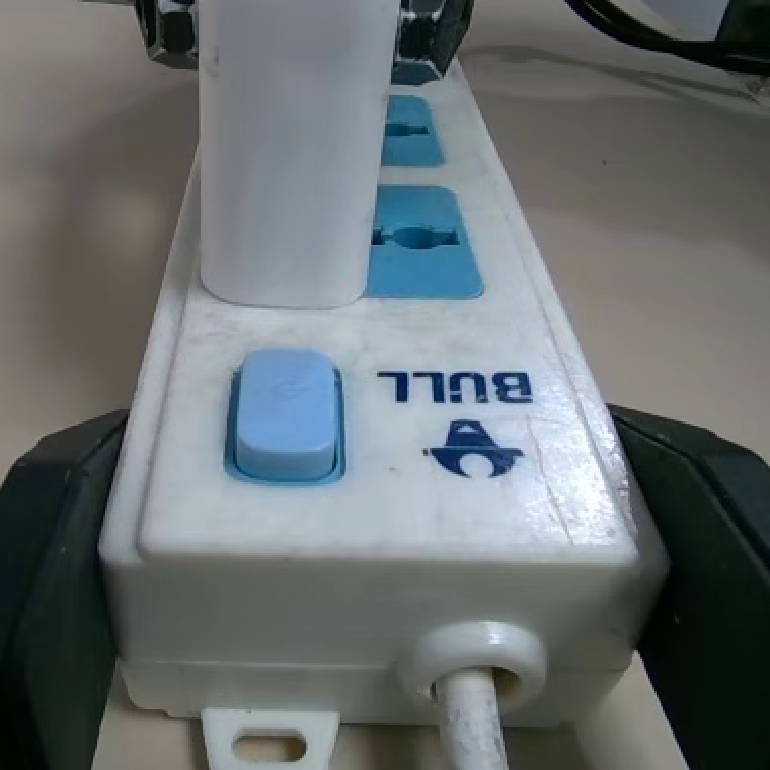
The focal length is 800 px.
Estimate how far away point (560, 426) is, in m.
0.088
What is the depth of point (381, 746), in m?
0.092
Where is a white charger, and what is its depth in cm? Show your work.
Pixel: (288, 108)
Edges: (199, 96), (388, 96)
Size in pixels = 388 - 199 = 189 px
Real size: about 2.1 cm
Depth = focal length * real size / size in pixels = 800 * 2.1 / 189 = 8.9 cm
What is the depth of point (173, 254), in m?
0.116
